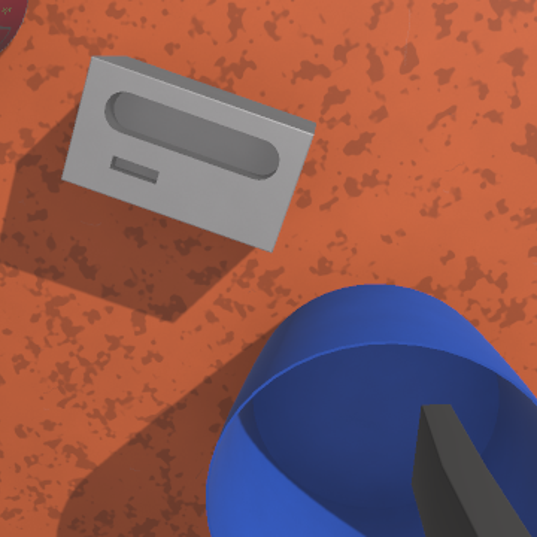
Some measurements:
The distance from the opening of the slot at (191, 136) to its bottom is 12 millimeters.
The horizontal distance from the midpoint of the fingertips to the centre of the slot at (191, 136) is 51 millimeters.
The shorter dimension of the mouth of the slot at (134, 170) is 5 millimeters.
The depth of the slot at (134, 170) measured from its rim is 7 millimeters.
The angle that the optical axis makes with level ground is 73°.
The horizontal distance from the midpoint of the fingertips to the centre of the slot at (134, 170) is 57 millimeters.
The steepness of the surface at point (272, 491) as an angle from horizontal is 84°.
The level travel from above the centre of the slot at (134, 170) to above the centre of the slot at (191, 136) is 27 millimeters.
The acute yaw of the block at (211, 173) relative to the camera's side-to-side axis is 19°.
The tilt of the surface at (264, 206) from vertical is 90°.
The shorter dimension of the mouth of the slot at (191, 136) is 16 millimeters.
